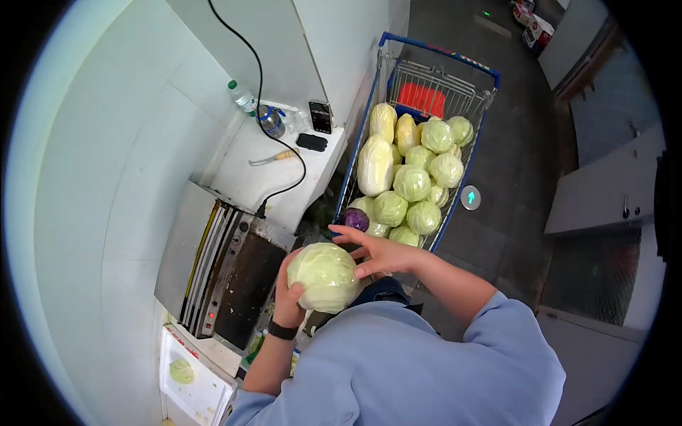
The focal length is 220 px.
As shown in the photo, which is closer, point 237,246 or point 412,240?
point 237,246

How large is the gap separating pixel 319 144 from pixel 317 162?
0.068m

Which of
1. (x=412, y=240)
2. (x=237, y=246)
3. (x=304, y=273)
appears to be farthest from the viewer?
(x=412, y=240)

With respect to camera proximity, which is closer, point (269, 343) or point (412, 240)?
point (269, 343)

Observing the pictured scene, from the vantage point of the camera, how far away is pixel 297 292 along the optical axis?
1.073 ft

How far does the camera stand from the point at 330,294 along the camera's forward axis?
33.1 centimetres

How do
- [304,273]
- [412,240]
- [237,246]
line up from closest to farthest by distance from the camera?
[304,273] < [237,246] < [412,240]

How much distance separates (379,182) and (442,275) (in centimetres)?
48.6

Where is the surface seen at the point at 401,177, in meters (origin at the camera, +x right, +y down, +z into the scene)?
(0.200, -0.096, 0.678)

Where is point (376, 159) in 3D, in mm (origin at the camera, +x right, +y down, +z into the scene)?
(131, -167, 754)

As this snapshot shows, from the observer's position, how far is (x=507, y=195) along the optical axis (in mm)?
1258

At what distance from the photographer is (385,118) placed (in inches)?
29.99

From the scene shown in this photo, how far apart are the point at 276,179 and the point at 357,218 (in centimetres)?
31.0

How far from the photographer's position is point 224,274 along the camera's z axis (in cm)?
59.6

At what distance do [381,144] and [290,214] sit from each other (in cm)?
40.1

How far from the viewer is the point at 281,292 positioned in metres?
0.371

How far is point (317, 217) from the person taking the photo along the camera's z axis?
120.4cm

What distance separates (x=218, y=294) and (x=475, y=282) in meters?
0.707

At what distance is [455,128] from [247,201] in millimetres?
808

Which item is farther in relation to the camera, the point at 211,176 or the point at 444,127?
the point at 211,176

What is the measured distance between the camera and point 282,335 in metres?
0.346

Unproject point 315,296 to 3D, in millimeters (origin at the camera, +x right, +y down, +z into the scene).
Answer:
(-38, 145, 332)

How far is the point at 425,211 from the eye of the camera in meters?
0.669
